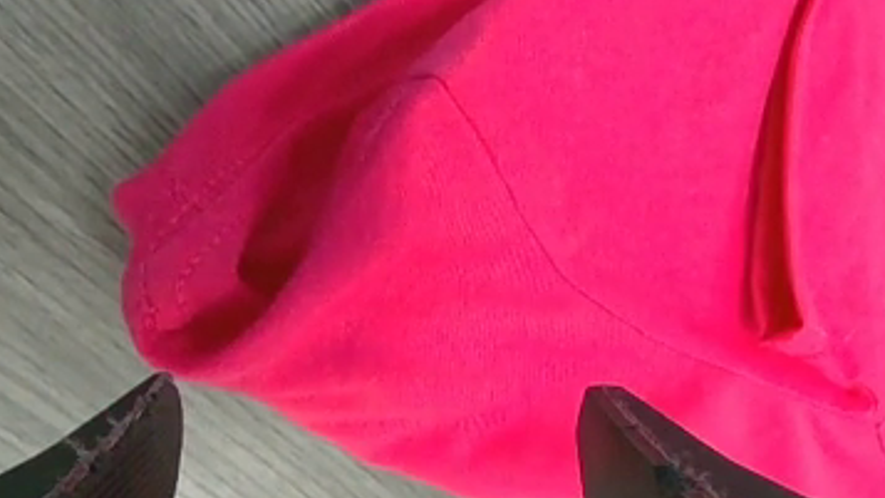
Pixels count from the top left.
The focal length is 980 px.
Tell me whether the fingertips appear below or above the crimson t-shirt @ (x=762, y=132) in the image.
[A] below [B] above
[A]
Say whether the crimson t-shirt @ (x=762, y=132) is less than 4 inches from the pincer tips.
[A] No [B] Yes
[A]
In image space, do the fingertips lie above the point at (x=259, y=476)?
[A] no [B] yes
[B]
